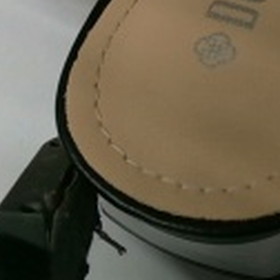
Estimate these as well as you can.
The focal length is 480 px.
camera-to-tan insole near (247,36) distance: 3 in.
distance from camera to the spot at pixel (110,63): 3 in.
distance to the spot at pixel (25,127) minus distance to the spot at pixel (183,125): 3 in.
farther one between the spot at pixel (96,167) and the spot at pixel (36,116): The spot at pixel (36,116).
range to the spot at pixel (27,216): 3 in.
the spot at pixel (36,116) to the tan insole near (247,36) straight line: 3 in.
